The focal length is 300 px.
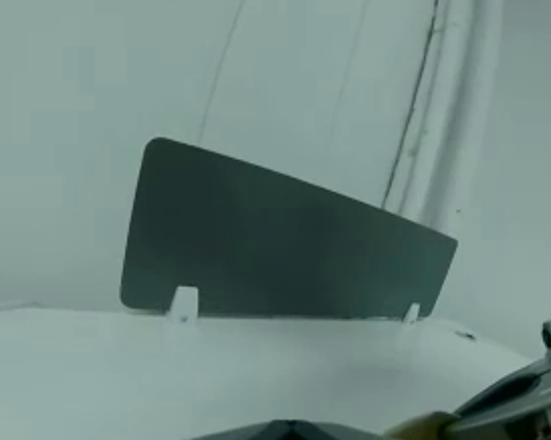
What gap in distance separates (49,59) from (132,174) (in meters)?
0.215

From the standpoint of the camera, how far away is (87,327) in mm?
342

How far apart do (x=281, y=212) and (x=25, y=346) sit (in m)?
0.387

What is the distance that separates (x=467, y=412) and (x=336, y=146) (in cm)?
57.2

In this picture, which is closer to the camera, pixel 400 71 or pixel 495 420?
pixel 495 420

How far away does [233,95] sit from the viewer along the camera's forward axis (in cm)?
53.1

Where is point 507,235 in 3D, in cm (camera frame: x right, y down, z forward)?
(70.5, 2.5, 79.2)

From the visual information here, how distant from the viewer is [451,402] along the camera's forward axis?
373 mm

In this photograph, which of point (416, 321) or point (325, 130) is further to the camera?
point (416, 321)

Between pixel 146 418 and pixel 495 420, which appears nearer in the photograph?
pixel 495 420

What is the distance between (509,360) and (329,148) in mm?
716

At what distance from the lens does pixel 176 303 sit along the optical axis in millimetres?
418

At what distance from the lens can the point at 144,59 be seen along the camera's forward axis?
1.462 ft

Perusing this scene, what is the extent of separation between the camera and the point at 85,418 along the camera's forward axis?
0.664ft

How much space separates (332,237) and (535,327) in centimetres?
72.1

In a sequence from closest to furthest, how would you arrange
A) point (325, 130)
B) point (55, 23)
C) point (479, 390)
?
point (55, 23) < point (479, 390) < point (325, 130)

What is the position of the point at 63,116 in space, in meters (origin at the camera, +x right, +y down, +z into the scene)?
(-0.309, -0.162, 0.401)

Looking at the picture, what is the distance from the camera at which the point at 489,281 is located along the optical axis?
807 millimetres

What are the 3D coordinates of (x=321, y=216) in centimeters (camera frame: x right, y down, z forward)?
(8.0, -0.6, 52.2)

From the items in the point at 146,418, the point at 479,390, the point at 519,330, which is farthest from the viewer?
the point at 519,330

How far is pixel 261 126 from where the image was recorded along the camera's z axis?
57.0cm

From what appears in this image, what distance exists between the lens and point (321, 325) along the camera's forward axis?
566 mm

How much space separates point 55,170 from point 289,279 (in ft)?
1.349
